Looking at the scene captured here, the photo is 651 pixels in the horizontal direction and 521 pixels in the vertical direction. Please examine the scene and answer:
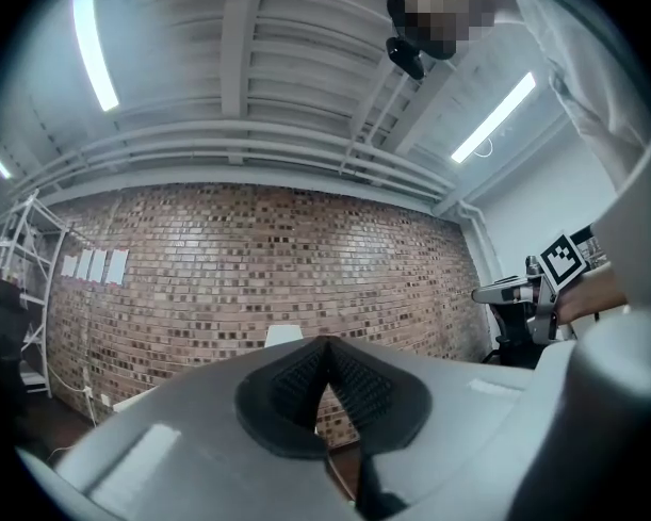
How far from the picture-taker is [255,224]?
1.27 metres

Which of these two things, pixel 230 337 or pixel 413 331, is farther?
pixel 413 331

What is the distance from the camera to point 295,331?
2.218 feet

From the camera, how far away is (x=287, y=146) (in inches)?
47.97

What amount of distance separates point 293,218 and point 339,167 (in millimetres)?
722

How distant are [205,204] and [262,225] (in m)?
0.58

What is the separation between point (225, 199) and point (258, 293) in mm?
904

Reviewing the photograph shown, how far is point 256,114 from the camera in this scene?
123.9 cm

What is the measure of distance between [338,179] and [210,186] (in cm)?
138.0

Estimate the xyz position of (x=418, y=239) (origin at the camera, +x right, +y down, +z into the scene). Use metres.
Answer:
(1.175, -0.266, 1.869)

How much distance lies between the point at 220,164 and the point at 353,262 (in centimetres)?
170.9

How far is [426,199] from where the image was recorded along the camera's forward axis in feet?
7.65

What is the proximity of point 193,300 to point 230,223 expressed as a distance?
671 millimetres

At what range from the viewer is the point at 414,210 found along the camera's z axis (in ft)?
6.87

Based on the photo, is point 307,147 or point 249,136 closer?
point 307,147

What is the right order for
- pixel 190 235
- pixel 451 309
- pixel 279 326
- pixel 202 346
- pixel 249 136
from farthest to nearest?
pixel 451 309, pixel 249 136, pixel 190 235, pixel 202 346, pixel 279 326

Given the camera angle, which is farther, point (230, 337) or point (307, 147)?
point (307, 147)

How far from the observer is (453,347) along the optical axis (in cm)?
144.7

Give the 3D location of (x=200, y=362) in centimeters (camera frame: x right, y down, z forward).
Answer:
(-81.5, 67.8, 80.0)

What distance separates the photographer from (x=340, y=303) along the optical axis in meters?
1.25

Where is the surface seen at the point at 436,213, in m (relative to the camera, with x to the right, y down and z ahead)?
(1.766, -0.740, 2.214)

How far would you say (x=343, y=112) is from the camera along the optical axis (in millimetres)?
1319

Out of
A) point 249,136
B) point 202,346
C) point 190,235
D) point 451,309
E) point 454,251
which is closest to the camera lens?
point 202,346
